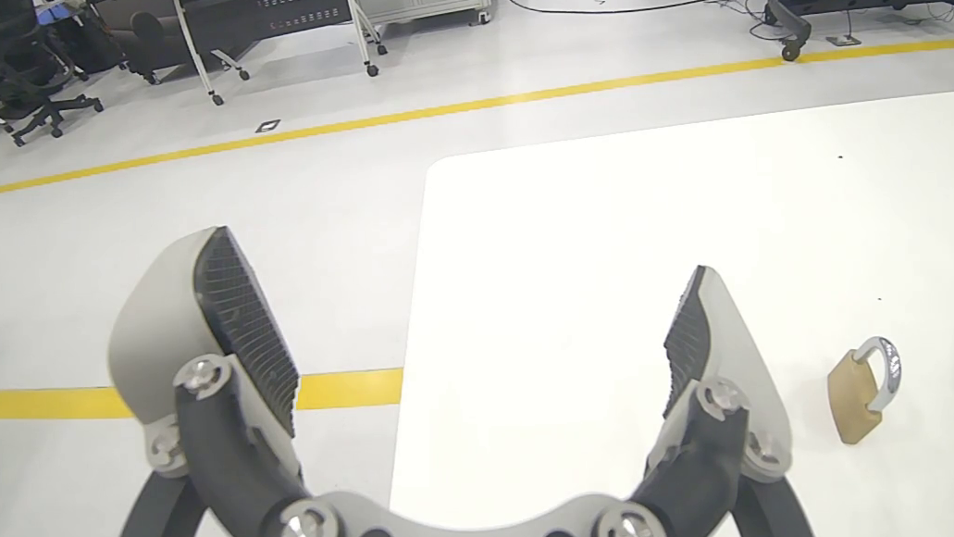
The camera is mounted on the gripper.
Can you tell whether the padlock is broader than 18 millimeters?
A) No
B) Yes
B

